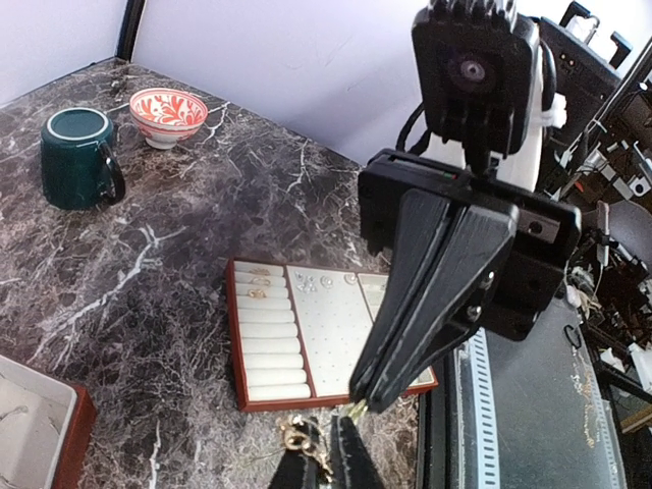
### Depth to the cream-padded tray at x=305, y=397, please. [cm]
Roughly 28.0 centimetres.

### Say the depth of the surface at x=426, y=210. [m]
Approximately 0.128 metres.

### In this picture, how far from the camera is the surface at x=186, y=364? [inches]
The camera is 10.9 inches from the surface at x=186, y=364.

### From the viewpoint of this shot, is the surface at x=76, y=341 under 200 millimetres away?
No.

